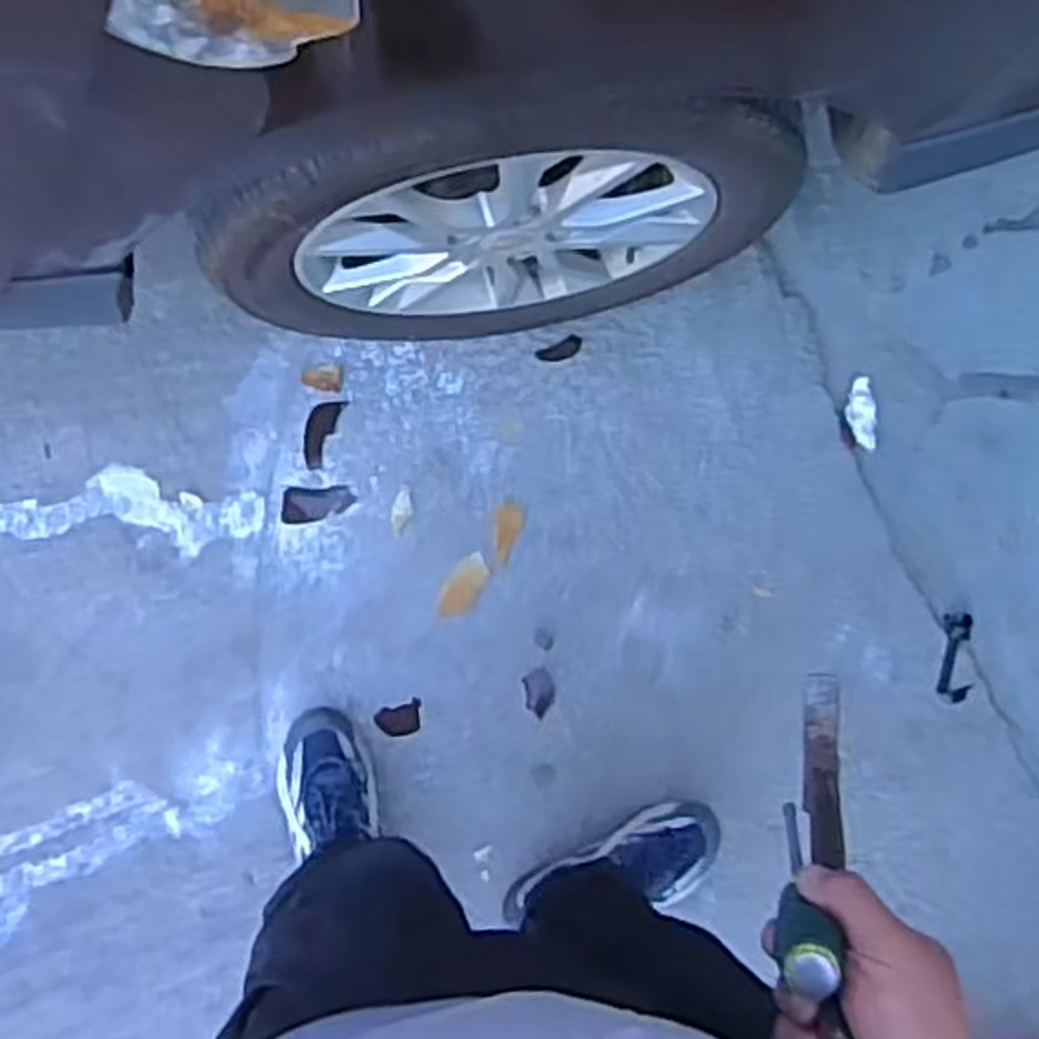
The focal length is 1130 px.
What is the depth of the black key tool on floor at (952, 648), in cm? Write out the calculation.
Opposite edges: (960, 611), (951, 704)
Real size ≈ 12.3 cm
Apparent size = sqrt((960 - 951)^2 + (704 - 611)^2) = 93 px
Distance = focal length * real size / apparent size = 1130 * 12.3 / 93 = 149.5 cm
